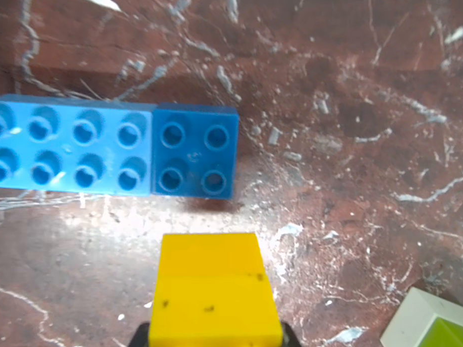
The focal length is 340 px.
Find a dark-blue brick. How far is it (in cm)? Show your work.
Position in the image: (195, 150)
Edge pixels: (190, 197), (196, 105)
Size in the image = sqrt((196 - 190)^2 + (197 - 105)^2) = 92 px
Actual size ≈ 3.3 cm
Distance from the camera = focal length * actual size / size in the image = 340 * 3.3 / 92 = 12.2 cm
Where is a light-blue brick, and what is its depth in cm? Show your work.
Position in the image: (67, 145)
Edge pixels: (62, 191), (67, 98)
Size in the image = sqrt((67 - 62)^2 + (191 - 98)^2) = 93 px
Actual size ≈ 3.4 cm
Distance from the camera = focal length * actual size / size in the image = 340 * 3.4 / 93 = 12.4 cm
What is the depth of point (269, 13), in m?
0.135
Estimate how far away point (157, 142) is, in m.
0.128
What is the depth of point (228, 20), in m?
0.136
